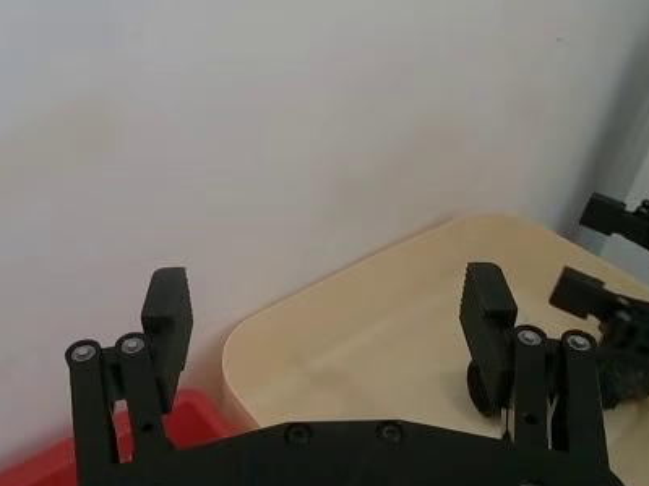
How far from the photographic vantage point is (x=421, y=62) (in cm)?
46.6

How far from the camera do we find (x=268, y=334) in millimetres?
465

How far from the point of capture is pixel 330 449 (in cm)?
11.5

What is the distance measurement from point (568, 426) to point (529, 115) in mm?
582

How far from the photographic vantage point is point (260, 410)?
47.9 cm

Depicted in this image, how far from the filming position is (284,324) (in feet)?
1.56

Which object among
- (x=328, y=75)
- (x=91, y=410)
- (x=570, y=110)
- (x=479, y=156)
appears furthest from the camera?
(x=570, y=110)

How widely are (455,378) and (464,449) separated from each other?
46.9cm

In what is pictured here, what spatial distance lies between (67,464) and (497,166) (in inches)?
19.49

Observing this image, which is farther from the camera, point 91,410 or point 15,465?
point 15,465

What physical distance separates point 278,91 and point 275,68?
14mm

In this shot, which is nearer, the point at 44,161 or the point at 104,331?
the point at 44,161

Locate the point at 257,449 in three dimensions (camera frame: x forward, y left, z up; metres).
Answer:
(0.115, 0.012, -0.037)

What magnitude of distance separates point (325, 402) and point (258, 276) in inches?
5.39

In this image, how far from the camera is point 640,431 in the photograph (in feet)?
1.70

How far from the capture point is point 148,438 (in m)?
0.13

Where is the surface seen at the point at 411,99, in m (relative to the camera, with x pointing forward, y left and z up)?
(0.480, -0.065, 0.108)

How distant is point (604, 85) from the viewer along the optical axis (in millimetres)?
791

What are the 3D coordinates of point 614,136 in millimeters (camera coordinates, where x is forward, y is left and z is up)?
(928, -419, 154)

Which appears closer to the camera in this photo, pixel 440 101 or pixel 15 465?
pixel 15 465

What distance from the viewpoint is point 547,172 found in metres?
0.79

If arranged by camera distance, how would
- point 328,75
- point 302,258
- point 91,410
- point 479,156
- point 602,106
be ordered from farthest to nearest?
point 602,106 > point 479,156 > point 302,258 > point 328,75 > point 91,410

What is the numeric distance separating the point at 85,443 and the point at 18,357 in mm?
207
